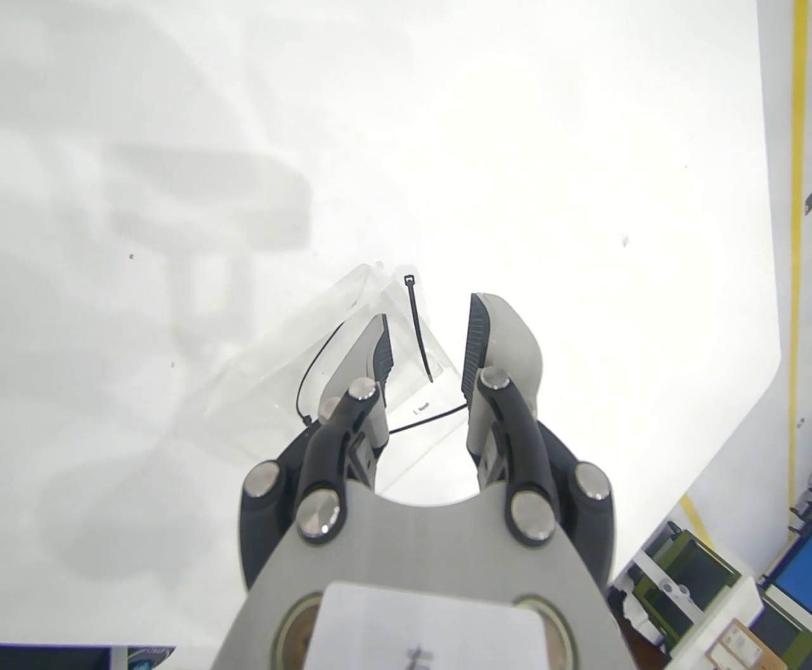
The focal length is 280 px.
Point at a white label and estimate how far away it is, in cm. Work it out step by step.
Position in the image: (365, 627)
Endpoints: (315, 626), (543, 626)
Apparent size = 543 - 315 = 228 px
True size ≈ 3.7 cm
Depth = focal length · true size / apparent size = 280 · 3.7 / 228 = 4.5 cm
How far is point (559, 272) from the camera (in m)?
0.227
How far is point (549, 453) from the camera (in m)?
0.073
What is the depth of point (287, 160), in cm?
13.4
